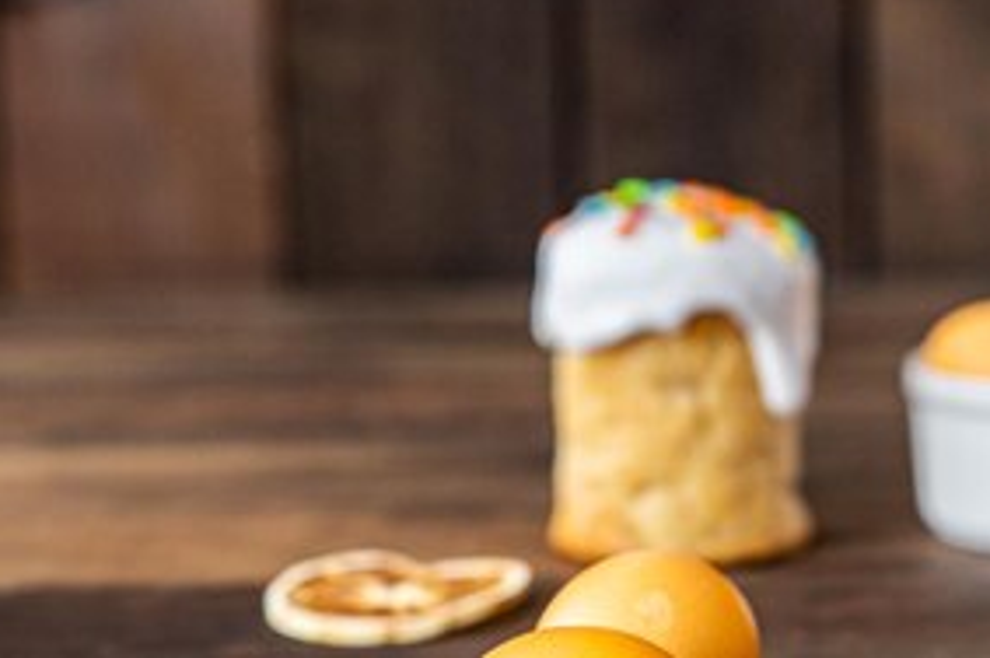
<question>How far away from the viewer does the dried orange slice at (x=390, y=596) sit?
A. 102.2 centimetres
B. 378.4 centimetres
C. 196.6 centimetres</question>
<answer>A</answer>
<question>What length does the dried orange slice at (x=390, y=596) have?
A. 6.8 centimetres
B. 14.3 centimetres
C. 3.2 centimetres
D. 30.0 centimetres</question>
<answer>A</answer>
